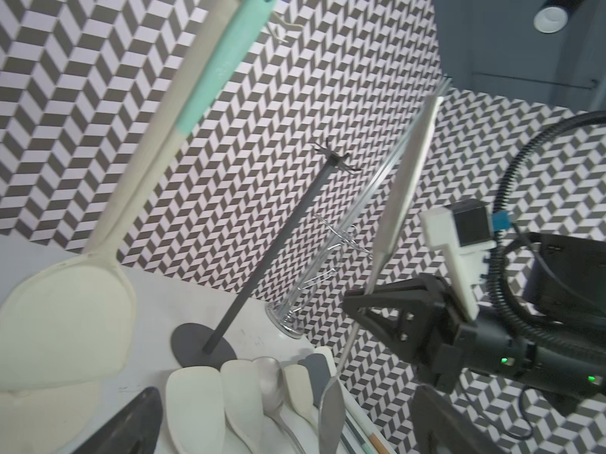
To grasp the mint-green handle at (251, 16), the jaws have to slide left.
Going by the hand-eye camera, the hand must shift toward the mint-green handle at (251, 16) up.
